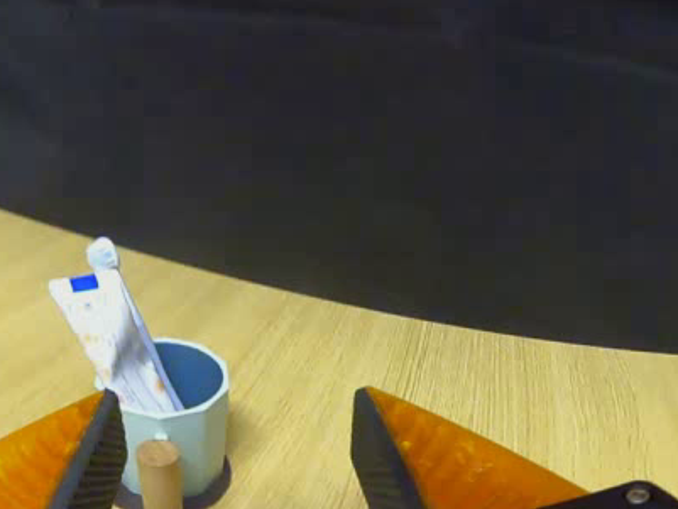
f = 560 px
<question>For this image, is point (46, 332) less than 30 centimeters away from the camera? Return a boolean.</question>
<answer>False</answer>
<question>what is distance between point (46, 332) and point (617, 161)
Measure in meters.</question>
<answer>Roughly 0.545 meters.</answer>
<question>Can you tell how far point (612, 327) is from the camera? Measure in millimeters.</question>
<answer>467 millimeters.</answer>
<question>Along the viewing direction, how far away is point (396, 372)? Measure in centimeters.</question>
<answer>About 50.1 centimeters.</answer>
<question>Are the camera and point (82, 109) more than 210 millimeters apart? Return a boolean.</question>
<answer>True</answer>
